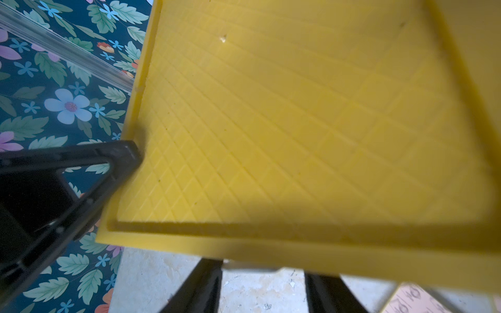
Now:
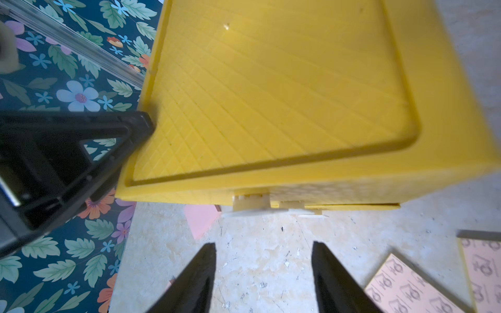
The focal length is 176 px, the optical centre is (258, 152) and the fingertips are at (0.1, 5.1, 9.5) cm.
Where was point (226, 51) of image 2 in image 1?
[223, 69]
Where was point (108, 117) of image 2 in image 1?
[84, 150]
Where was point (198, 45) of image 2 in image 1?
[190, 59]
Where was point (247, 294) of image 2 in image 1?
out of view
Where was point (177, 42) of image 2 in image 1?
[167, 55]
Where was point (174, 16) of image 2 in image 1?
[163, 24]
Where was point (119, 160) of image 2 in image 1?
[100, 200]
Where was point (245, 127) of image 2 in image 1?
[249, 171]
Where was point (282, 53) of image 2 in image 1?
[293, 78]
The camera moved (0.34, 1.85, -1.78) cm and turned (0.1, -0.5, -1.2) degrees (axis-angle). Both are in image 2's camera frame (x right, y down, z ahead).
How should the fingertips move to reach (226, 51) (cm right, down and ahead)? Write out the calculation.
Same point in image 1: (223, 69)
Lens distortion: small, but non-square pixels can throw off triangulation
Estimated depth ≈ 10.8 cm
Right of the camera ≈ -2.0 cm
Down from the camera ≈ -5.8 cm
From the fingertips = (right, down, depth) − fingertips = (-2.0, -5.8, 10.8) − (0.1, 5.1, 9.5) = (-2.1, -10.9, 1.3) cm
Would closing now pinch that exact spot? no
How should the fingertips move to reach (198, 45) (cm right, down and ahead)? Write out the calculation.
Same point in image 1: (190, 59)
Lens distortion: small, but non-square pixels can throw off triangulation
Estimated depth ≈ 12.8 cm
Right of the camera ≈ -4.4 cm
Down from the camera ≈ -7.3 cm
From the fingertips = (right, down, depth) − fingertips = (-4.4, -7.3, 12.8) − (0.1, 5.1, 9.5) = (-4.5, -12.4, 3.3) cm
Would closing now pinch that exact spot? no
